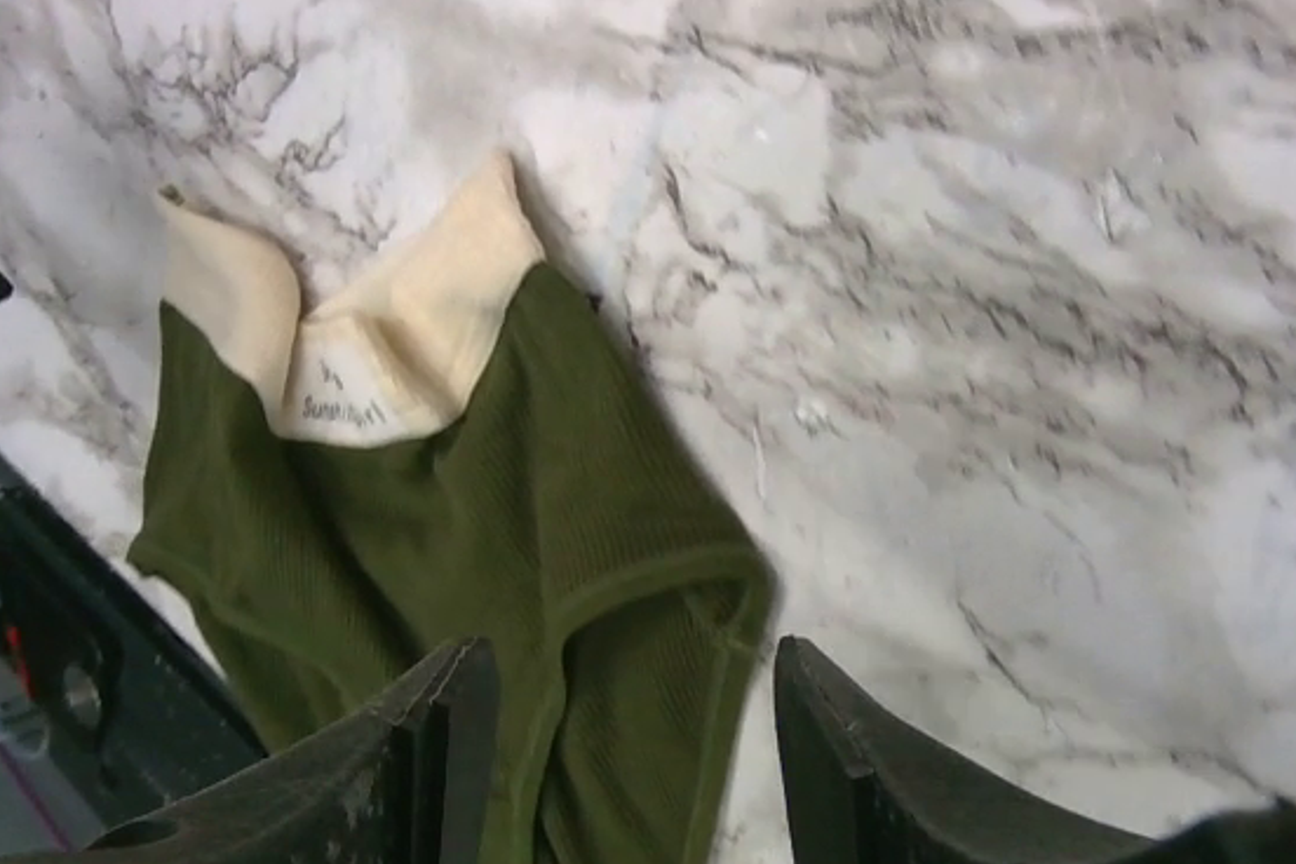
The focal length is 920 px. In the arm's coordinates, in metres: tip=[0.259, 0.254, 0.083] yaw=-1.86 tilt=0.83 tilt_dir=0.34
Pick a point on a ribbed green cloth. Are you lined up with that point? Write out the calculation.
Ribbed green cloth: at (552, 527)
Going straight down, the gripper lands at: (817, 564)
Gap right in the image ≈ -0.061 m
Gap up in the image ≈ 0.005 m
Image right, in the arm's axes = (cos(yaw), sin(yaw)) = (cos(-1.86), sin(-1.86)) = (-0.285, -0.958)
Image up, in the arm's axes = (-sin(yaw), cos(yaw)) = (0.958, -0.285)
Move = gap right × image right + gap up × image up = -0.061 × (-0.285, -0.958) + 0.005 × (0.958, -0.285) = (0.022, 0.057) m
Target = tip + move = (0.259, 0.254) + (0.022, 0.057) = (0.281, 0.311) m
Length of the move = √(0.022² + 0.057²) = 0.061 m
Lined up (within 0.02 m)? 0.061 ≥ 0.02, so no
